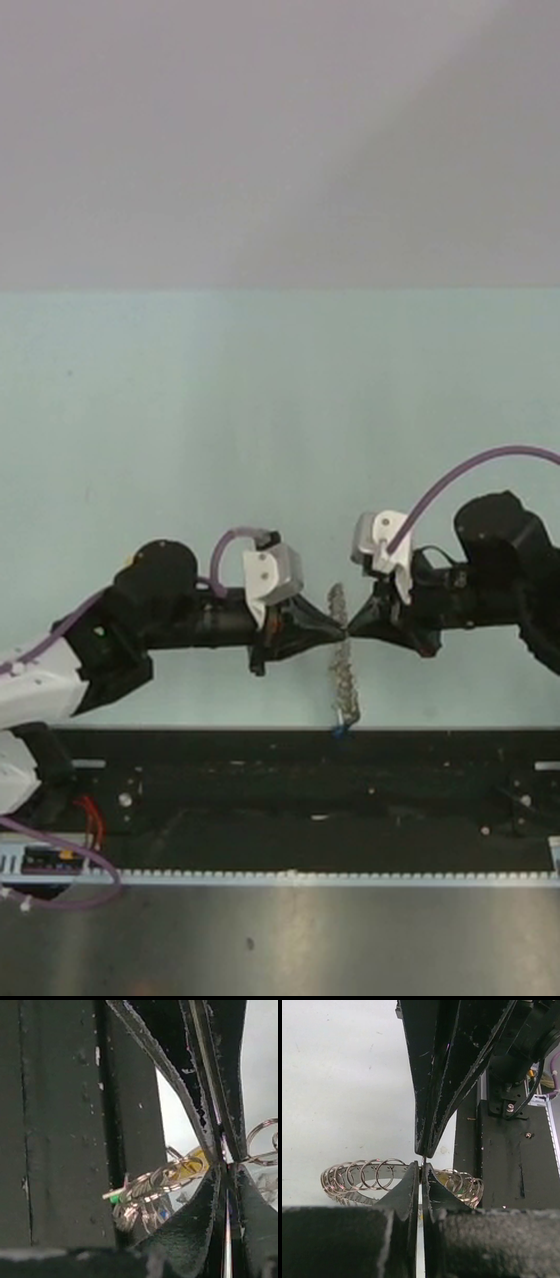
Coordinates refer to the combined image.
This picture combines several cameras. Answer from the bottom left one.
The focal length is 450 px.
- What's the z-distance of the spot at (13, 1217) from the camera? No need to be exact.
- 34 cm.
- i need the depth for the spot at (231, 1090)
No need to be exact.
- 14 cm.
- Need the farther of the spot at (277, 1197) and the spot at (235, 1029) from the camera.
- The spot at (277, 1197).
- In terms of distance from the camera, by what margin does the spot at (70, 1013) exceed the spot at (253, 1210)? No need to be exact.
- 26 cm.
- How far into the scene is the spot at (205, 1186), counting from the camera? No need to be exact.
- 12 cm.
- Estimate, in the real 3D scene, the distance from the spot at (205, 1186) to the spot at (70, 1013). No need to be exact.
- 28 cm.
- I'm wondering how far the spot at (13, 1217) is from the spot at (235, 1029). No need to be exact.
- 26 cm.
